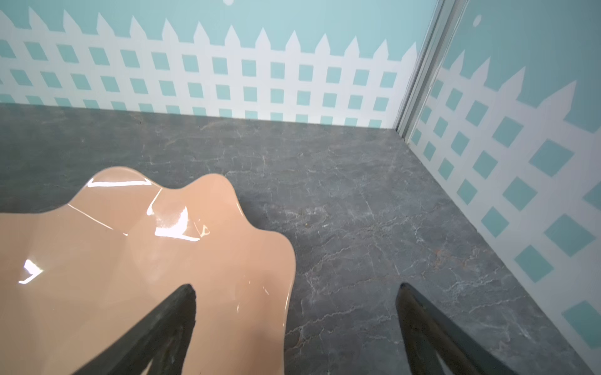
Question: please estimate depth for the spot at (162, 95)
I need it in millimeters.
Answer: 464 millimetres

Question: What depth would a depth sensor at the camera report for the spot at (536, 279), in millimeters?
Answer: 230 millimetres

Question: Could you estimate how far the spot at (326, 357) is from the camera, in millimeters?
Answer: 159 millimetres

